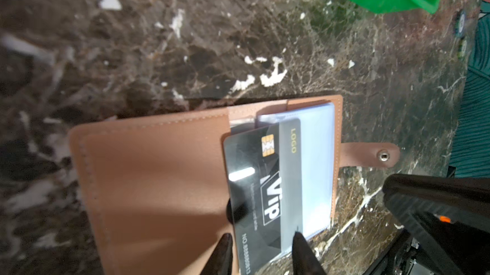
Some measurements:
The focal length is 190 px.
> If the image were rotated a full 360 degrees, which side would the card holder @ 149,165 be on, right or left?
Left
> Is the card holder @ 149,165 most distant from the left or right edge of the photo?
Right
